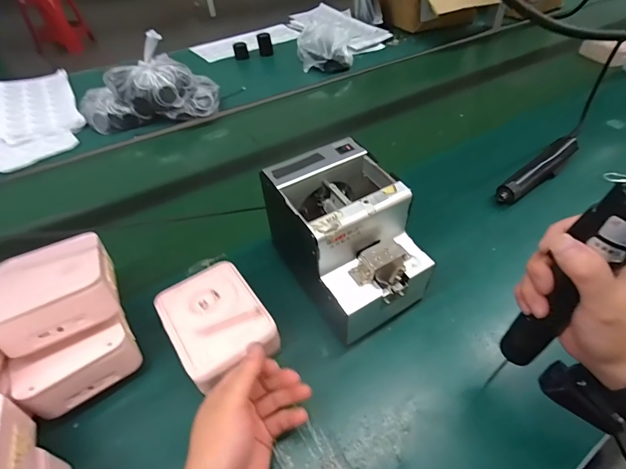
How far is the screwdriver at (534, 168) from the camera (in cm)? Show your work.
Opposite edges: (498, 203), (577, 139)
Physical span across the view ≈ 17.6 cm
Apparent span = √((577 − 498)² + (203 − 139)²) = 102 px
Focal length ≈ 360 px
Distance from the camera = focal length × physical span ÷ apparent span = 360 × 17.6 ÷ 102 = 62.1 cm
